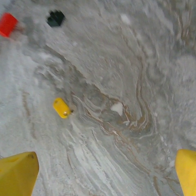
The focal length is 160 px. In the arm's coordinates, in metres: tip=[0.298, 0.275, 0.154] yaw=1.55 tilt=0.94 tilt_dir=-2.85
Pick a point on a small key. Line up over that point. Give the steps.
Small key: pixel (61, 108)
Going straight down, the gripper lands at: (146, 165)
Gap right in the picture ≈ -0.136 m
Gap up in the picture ≈ 0.098 m
Picture right, in the arm's axes = (cos(yaw), sin(yaw)) = (cos(1.55), sin(1.55)) = (0.021, 1.000)
Picture up, in the arm's axes = (-sin(yaw), cos(yaw)) = (-1.000, 0.021)
Move = gap right × picture right + gap up × picture up = -0.136 × (0.021, 1.000) + 0.098 × (-1.000, 0.021) = (-0.101, -0.134) m
New position = tip + move = (0.298, 0.275) + (-0.101, -0.134) = (0.197, 0.141) m
Length of the move = √((-0.101)² + (-0.134)²) = 0.168 m
Lined up before moving (within 0.02 m)? 0.168 ≥ 0.02, so no
